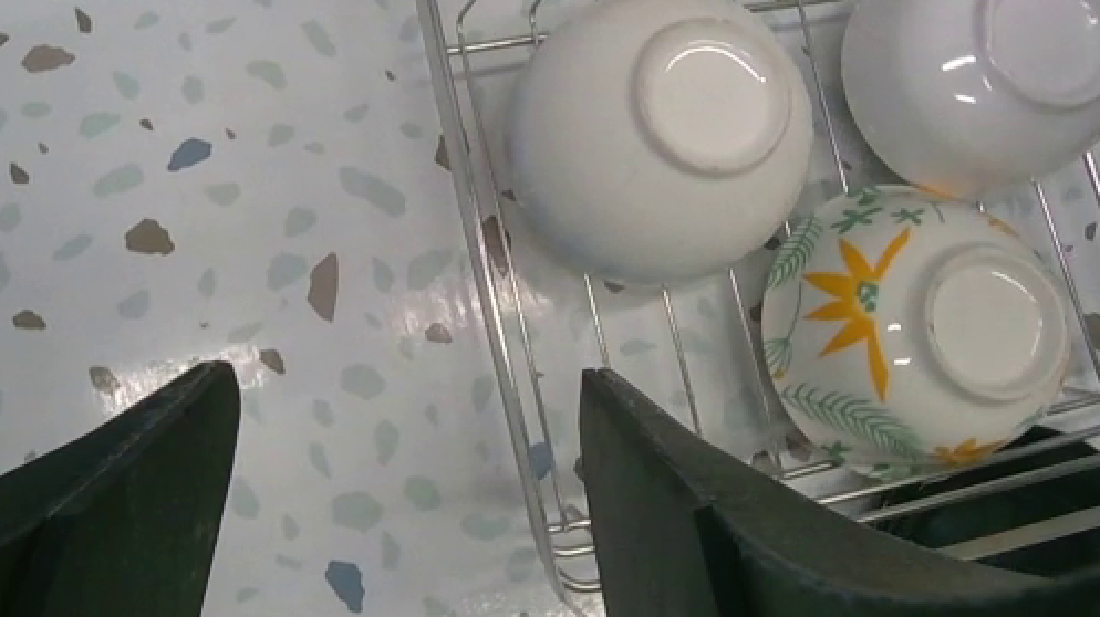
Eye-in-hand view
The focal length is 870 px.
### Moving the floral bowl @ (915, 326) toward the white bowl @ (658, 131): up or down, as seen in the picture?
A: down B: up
B

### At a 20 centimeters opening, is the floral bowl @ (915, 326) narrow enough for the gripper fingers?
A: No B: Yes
B

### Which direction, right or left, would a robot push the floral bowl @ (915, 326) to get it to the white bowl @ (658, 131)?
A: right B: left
B

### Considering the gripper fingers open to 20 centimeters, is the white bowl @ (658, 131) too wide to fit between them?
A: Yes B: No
B

